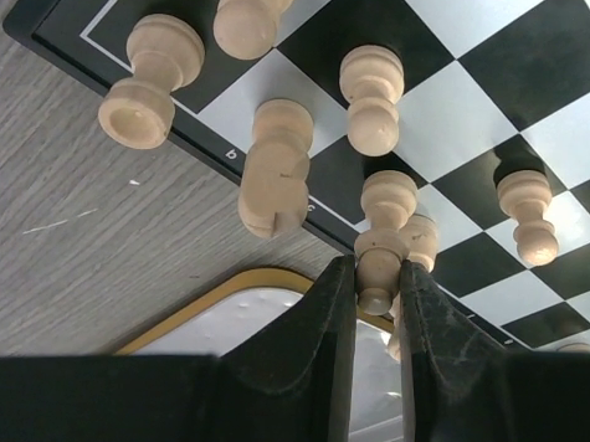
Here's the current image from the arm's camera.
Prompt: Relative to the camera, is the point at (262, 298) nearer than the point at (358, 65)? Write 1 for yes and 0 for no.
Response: 0

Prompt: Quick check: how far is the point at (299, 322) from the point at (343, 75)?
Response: Somewhere around 2.5 inches.

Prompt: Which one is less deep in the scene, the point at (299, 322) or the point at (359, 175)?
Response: I'd say the point at (299, 322).

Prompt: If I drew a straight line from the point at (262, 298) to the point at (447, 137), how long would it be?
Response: About 4.9 inches, straight-line.

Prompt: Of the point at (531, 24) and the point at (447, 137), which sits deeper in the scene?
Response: The point at (447, 137) is farther.

